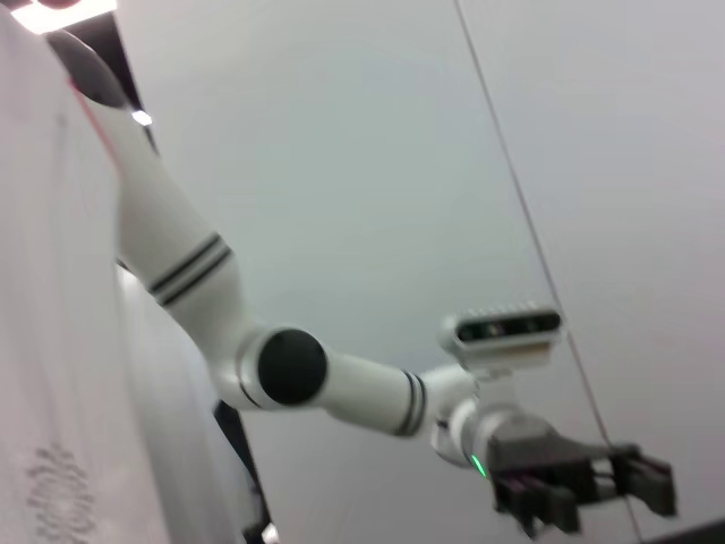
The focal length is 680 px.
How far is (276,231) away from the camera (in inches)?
32.41

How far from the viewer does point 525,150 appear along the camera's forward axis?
0.810 metres

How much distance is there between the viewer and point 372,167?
0.819m

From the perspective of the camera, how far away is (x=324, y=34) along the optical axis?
2.730 ft

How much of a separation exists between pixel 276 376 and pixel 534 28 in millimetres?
529

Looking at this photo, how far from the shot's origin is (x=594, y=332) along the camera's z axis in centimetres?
79.5

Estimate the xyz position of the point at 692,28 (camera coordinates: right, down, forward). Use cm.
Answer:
(37.5, -28.5, 80.4)

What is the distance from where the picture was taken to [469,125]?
81.4 centimetres

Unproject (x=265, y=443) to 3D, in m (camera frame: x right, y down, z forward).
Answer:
(-0.125, 0.204, 0.824)

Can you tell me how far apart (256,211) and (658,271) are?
18.69 inches

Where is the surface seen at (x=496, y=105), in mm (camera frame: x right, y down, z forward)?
(149, -198, 813)

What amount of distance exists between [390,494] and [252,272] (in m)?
0.308

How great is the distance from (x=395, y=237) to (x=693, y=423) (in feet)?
1.301

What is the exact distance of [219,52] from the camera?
0.840m

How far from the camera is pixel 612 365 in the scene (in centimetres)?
79.1

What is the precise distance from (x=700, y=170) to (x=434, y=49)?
0.339 m

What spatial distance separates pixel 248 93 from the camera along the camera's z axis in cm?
83.4

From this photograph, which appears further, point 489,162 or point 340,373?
point 489,162

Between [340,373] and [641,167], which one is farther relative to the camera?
[641,167]

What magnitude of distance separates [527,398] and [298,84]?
461 mm
